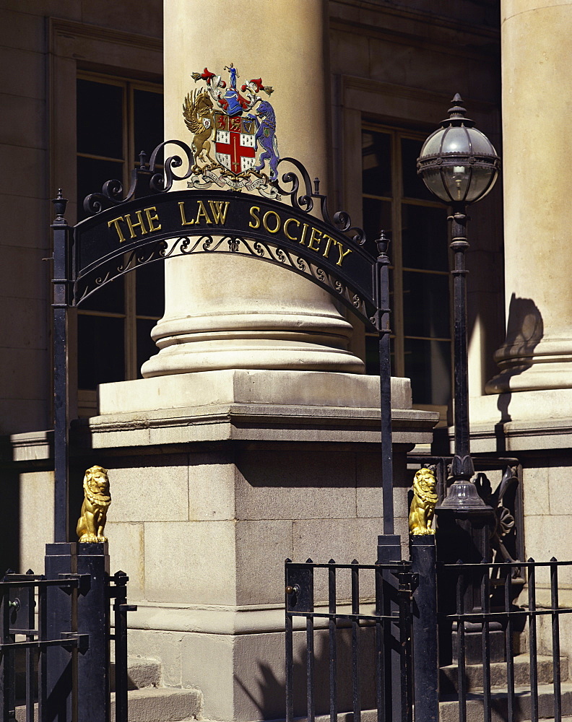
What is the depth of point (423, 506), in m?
14.361
